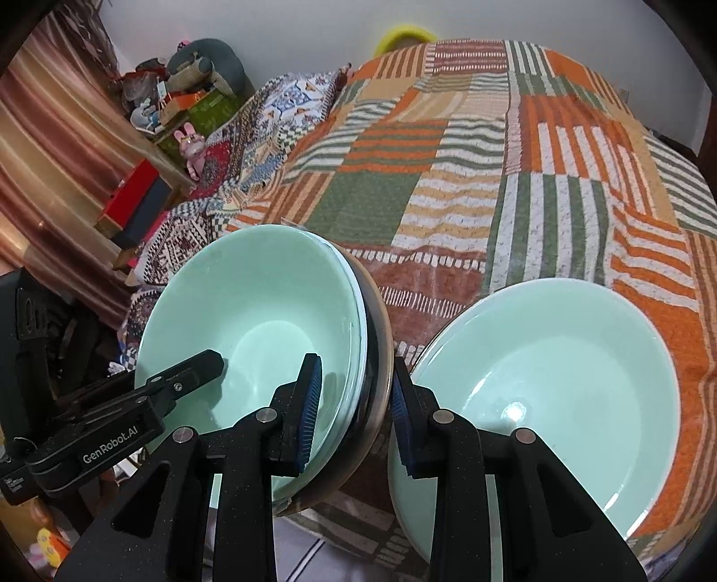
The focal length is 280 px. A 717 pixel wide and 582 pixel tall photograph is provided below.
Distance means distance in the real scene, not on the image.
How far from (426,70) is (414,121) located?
13.20 inches

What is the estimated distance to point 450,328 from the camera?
15.7cm

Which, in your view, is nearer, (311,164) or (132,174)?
(311,164)

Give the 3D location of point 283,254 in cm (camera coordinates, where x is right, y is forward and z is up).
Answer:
(-3.5, 14.3, 2.3)

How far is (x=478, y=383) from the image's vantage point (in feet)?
0.476

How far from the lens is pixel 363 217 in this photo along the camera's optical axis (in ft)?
0.855

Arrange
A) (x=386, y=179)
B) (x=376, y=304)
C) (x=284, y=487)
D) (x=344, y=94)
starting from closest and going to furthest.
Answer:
1. (x=284, y=487)
2. (x=376, y=304)
3. (x=386, y=179)
4. (x=344, y=94)

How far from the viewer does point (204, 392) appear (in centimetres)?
15.4

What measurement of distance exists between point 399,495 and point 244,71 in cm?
169.6

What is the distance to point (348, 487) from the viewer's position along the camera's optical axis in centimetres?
14.7

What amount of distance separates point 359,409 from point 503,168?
0.833 ft

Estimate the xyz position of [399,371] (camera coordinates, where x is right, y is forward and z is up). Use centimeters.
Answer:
(1.8, 10.0, -2.7)

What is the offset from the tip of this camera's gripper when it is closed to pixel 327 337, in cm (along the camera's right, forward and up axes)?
(-1.3, 1.3, 1.6)

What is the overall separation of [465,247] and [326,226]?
0.142 meters

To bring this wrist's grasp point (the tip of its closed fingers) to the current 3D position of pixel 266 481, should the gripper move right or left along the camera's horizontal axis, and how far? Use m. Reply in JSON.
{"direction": "left", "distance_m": 0.022}

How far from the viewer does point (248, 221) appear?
1.332 feet

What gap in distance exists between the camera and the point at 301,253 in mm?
134

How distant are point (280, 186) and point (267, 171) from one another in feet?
0.664

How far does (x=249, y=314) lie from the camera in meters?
0.171

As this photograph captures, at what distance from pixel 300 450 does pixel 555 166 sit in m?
0.289

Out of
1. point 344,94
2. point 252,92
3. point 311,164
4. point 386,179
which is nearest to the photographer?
point 386,179

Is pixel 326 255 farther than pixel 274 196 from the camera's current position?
No

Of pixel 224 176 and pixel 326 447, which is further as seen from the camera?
pixel 224 176

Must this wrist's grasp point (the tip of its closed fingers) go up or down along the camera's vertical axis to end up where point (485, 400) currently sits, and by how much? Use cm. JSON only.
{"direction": "down", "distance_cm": 2.2}

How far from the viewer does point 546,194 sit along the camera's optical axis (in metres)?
0.177

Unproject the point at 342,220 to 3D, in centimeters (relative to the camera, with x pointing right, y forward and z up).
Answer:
(-0.9, 27.0, 7.8)

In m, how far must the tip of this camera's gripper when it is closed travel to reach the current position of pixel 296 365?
0.038
